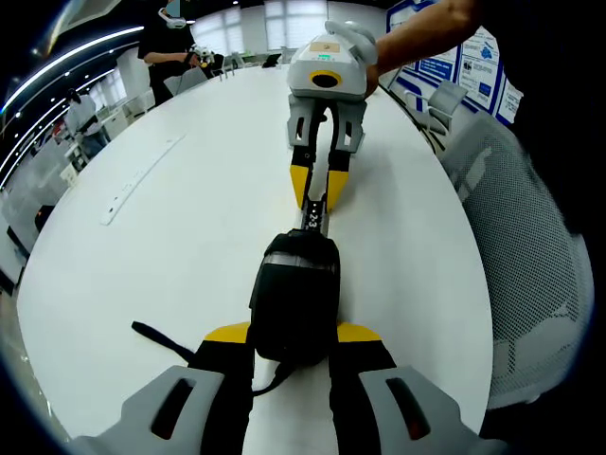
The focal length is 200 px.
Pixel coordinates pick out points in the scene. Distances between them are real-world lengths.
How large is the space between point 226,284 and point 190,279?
44 mm

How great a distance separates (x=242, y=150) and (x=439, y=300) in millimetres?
381

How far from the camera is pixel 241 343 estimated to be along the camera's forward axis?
3.27 inches

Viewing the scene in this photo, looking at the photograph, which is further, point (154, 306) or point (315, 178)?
point (315, 178)

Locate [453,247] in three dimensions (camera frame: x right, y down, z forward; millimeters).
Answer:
(203, 22, 206)

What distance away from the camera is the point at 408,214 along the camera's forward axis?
0.781 feet

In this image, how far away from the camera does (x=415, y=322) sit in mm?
159

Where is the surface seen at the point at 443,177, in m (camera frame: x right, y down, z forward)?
(0.267, -0.098, 0.289)

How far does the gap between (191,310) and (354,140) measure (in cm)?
24.5

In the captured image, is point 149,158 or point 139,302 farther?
point 149,158

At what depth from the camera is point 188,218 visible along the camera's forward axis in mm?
242

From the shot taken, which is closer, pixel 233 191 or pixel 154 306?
pixel 154 306

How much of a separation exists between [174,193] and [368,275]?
0.992 feet

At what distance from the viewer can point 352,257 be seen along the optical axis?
0.671 ft

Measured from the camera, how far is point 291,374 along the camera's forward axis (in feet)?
0.44

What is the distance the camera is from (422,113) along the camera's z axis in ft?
4.84

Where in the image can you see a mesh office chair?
(530,283)

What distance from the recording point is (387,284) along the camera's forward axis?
18.5cm

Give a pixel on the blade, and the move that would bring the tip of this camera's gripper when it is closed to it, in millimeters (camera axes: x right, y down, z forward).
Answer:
[311,219], offset (11, -72, 105)
